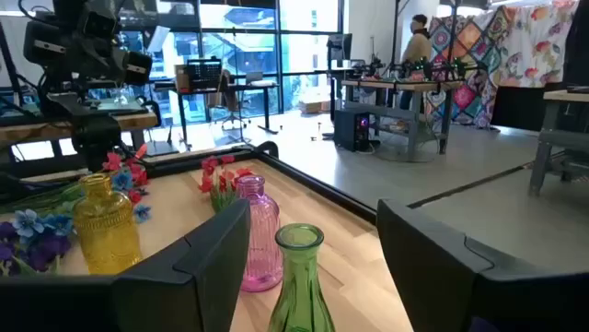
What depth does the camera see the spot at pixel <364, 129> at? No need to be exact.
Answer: Around 3.8 m.
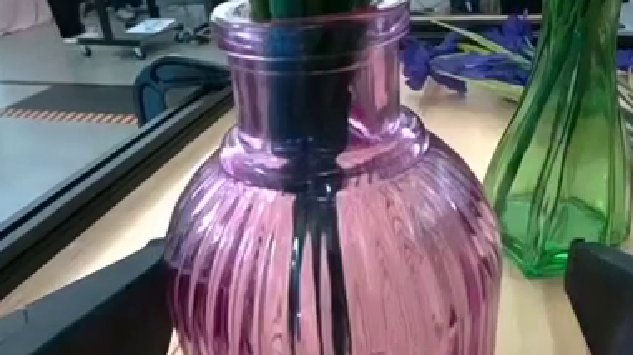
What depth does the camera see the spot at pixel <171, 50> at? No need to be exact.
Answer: Around 3.8 m.
